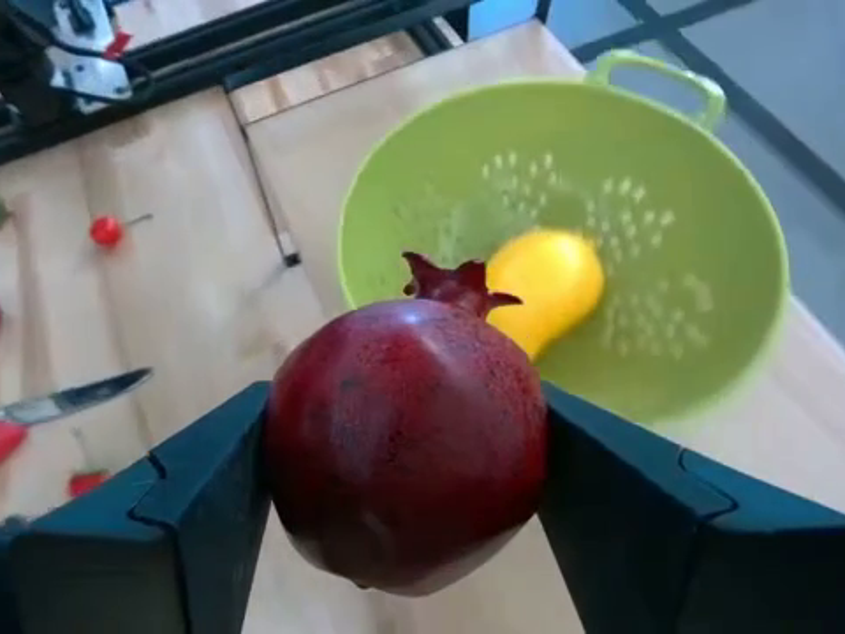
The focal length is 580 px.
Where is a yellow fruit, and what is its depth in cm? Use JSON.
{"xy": [543, 266], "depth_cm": 23.7}
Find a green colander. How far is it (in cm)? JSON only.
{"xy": [558, 155], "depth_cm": 25.1}
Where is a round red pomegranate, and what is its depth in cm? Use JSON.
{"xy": [405, 423], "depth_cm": 7.8}
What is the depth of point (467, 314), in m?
0.093
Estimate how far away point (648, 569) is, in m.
0.071
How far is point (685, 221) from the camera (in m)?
0.226
